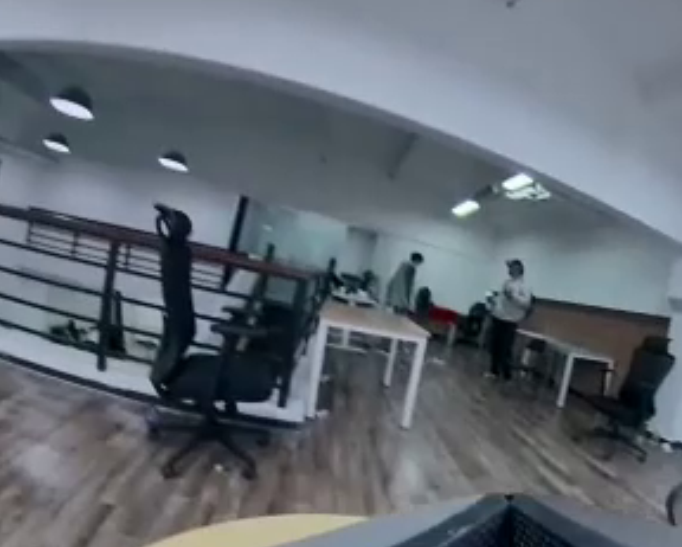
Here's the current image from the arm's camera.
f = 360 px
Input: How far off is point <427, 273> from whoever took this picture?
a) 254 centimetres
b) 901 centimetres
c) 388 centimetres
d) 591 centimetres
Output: d
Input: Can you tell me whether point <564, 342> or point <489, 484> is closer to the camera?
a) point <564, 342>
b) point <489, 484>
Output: b
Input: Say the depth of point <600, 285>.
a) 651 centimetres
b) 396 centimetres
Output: b
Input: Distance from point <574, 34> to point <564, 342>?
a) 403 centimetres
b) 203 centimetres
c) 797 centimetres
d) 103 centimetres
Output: a
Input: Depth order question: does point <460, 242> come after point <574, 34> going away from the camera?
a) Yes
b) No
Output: a
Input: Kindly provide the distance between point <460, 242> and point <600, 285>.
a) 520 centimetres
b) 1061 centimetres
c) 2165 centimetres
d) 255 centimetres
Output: d
